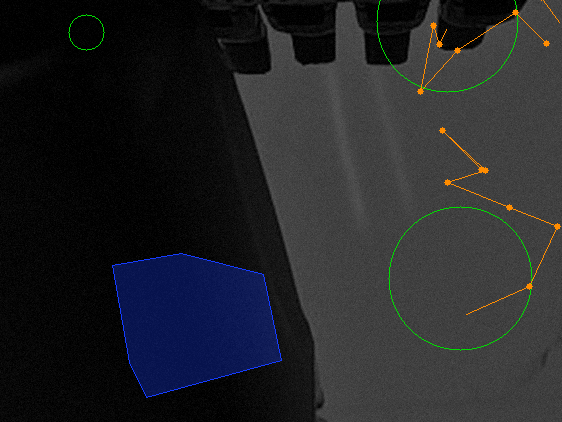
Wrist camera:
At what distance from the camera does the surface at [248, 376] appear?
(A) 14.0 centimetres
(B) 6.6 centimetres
(B) 6.6 centimetres
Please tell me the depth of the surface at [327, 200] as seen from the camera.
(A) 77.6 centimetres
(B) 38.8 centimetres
(A) 77.6 centimetres
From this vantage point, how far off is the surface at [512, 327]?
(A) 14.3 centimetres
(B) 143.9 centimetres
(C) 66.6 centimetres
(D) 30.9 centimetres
(C) 66.6 centimetres
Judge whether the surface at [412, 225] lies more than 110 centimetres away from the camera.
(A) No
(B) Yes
(A) No
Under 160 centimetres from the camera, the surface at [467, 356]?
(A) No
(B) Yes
(B) Yes
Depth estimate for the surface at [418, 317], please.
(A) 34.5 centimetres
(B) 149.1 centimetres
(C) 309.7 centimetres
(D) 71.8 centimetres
(D) 71.8 centimetres
